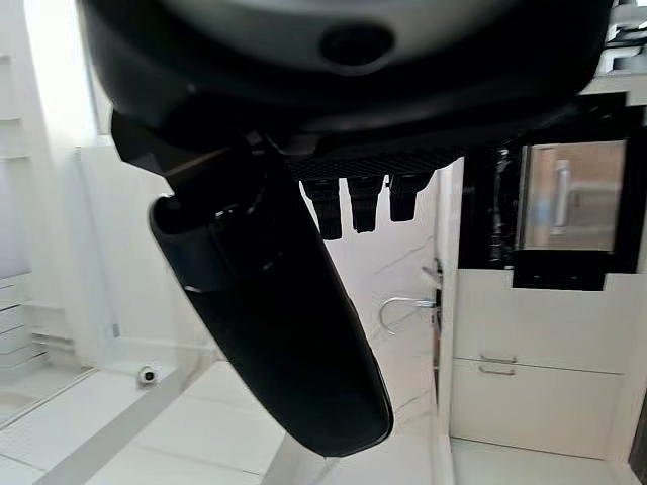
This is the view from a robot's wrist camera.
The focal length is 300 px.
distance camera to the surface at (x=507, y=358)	123cm
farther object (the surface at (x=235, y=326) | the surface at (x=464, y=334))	the surface at (x=464, y=334)
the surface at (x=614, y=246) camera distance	106cm
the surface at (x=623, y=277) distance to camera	107cm
